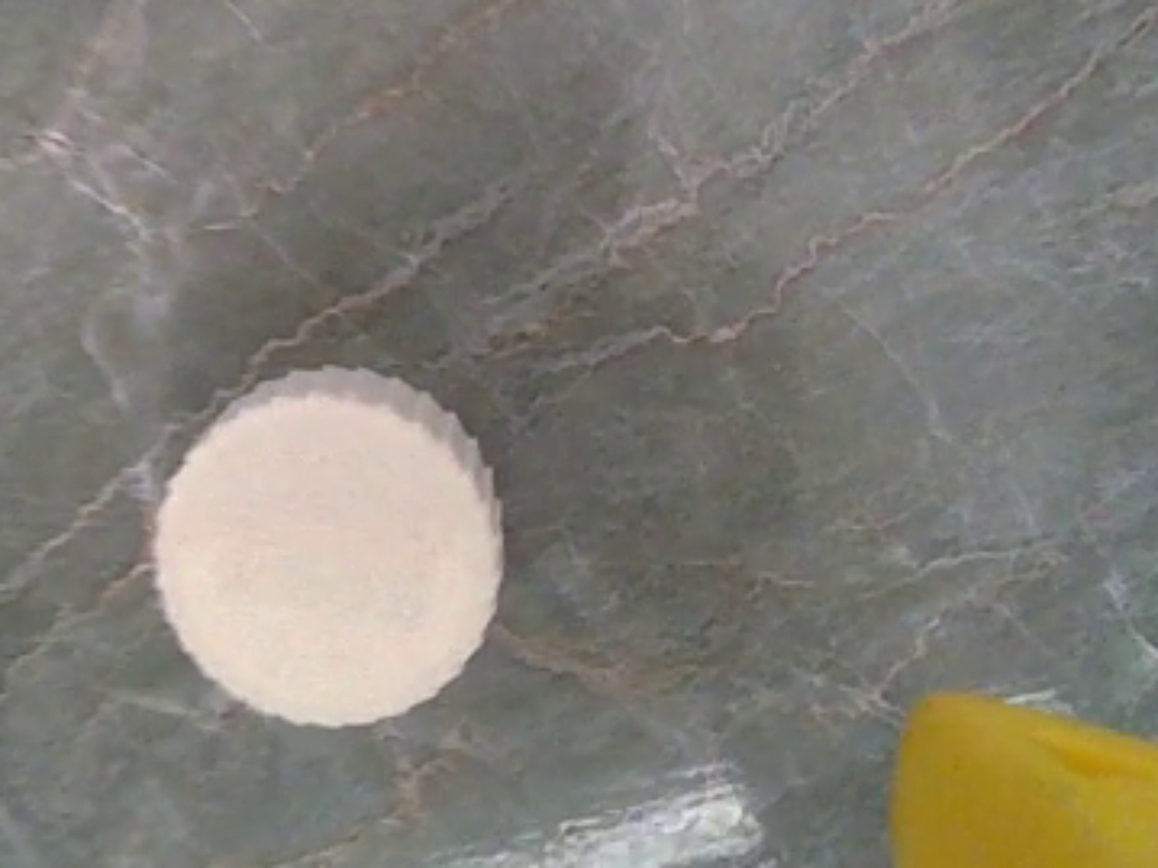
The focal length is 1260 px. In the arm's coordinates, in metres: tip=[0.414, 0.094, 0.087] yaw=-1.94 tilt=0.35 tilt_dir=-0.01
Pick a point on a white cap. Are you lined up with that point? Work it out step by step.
White cap: at (330, 566)
Going straight down, the gripper lands at: (458, 530)
Offset right in the picture ~ -0.014 m
Offset up in the picture ~ -0.005 m
Picture right, in the arm's axes = (cos(yaw), sin(yaw)) = (cos(-1.94), sin(-1.94)) = (-0.361, -0.933)
Picture up, in the arm's axes = (-sin(yaw), cos(yaw)) = (0.933, -0.361)
Move = offset right * picture right + offset up * picture up = -0.014 * (-0.361, -0.933) + (-0.005) * (0.933, -0.361) = (0.000, 0.015) m
New position = tip + move = (0.414, 0.094) + (0.000, 0.015) = (0.414, 0.109) m
Length of the move = sqrt(0.000**2 + 0.015**2) = 0.015 m
Lined up (within 0.02 m)? 0.015 < 0.02, so yes
